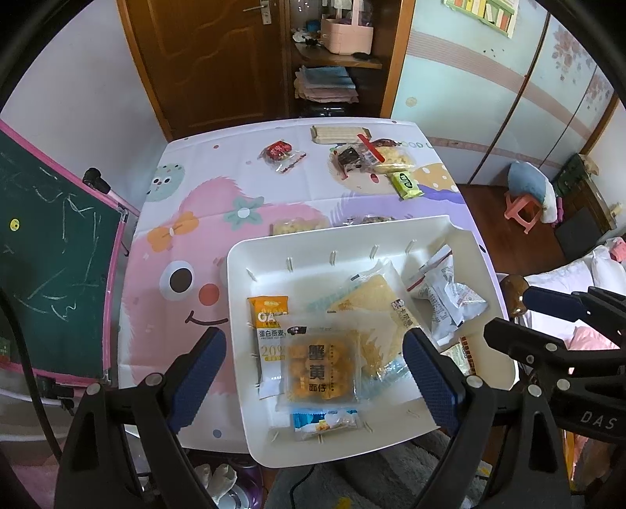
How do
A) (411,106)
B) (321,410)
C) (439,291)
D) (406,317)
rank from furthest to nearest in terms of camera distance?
1. (411,106)
2. (406,317)
3. (439,291)
4. (321,410)

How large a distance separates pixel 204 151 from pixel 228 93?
3.472 feet

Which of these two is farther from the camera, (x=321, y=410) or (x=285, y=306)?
(x=285, y=306)

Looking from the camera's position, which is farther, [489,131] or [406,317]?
[489,131]

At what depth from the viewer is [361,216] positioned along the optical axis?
0.383 meters

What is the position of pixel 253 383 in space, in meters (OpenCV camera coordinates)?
(-0.064, 0.131, 0.239)

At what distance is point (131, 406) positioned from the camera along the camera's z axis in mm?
55

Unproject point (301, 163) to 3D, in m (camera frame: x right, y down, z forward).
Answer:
(-0.020, -0.197, 0.436)

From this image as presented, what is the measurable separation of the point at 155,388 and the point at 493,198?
1.916m

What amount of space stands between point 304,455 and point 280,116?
1649 mm

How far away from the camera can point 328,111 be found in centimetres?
102.9

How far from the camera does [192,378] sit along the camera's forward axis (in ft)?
0.252

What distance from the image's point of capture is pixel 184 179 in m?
0.427

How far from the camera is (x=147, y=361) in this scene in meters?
0.279

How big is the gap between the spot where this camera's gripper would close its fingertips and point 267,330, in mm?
160

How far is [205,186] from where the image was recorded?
0.415 m

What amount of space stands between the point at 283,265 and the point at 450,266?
22.1 centimetres

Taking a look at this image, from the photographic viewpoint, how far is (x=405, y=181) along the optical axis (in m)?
0.398

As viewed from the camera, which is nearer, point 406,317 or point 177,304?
point 406,317

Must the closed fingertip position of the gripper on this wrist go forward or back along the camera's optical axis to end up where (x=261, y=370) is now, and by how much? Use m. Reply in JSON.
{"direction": "forward", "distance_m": 0.126}

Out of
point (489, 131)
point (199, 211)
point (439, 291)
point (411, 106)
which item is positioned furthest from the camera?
point (489, 131)

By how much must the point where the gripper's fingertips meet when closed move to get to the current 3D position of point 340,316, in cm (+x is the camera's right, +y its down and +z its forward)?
(3.2, 2.1, 12.8)

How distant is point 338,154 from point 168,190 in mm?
356

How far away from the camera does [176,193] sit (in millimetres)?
411

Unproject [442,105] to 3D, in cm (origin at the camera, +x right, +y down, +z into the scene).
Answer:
(59.2, -72.3, 78.8)

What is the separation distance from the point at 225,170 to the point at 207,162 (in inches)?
2.38

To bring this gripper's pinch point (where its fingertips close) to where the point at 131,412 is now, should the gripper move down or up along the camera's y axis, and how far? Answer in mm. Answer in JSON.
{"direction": "down", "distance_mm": 17}
